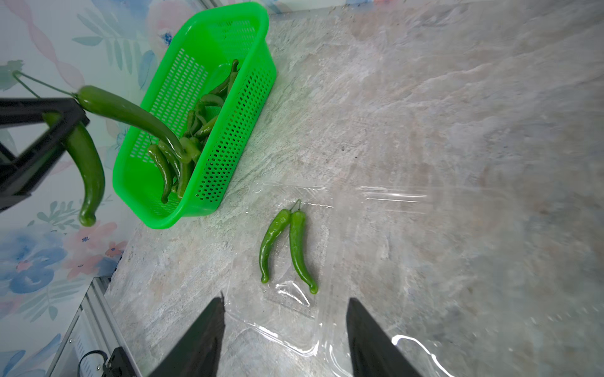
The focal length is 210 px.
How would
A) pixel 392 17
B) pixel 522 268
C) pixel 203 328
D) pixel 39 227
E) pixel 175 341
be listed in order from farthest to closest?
pixel 39 227 > pixel 175 341 > pixel 392 17 > pixel 522 268 > pixel 203 328

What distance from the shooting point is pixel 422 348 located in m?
0.21

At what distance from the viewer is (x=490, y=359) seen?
0.19 m

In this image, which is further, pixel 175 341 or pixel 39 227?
pixel 39 227

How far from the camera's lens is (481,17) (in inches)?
10.71

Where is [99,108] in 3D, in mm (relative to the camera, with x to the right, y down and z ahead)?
(-165, -65, 185)

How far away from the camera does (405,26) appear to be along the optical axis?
319 millimetres

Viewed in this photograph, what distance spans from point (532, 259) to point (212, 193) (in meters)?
0.39

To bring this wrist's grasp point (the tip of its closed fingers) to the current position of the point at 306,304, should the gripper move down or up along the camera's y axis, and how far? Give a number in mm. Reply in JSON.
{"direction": "down", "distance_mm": 92}

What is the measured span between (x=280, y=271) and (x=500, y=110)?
325 millimetres

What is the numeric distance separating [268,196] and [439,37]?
0.32 m

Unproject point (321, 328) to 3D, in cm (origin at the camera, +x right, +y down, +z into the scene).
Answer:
(4.1, 16.2, 26.2)

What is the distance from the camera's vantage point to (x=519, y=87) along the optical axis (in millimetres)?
235

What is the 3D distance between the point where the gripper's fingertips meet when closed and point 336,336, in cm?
20.2

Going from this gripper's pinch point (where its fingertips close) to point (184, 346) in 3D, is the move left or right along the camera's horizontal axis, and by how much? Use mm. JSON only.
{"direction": "left", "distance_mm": 34}

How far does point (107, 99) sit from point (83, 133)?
0.112 ft

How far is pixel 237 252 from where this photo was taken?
350 mm

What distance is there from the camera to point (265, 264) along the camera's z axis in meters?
0.31

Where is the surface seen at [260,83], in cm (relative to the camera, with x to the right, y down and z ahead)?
(-4.9, -17.1, 36.9)

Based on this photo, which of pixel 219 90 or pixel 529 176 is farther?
pixel 219 90

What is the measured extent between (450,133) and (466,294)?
16.7 cm

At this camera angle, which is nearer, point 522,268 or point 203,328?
point 203,328

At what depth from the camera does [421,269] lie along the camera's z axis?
232 millimetres

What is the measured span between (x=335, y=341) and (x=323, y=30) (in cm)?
46.5

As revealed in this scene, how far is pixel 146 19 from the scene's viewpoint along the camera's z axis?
1.539ft

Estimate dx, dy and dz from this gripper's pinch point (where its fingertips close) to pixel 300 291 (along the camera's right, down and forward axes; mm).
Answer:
(16, 79, 191)

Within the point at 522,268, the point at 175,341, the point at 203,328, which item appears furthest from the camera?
the point at 175,341
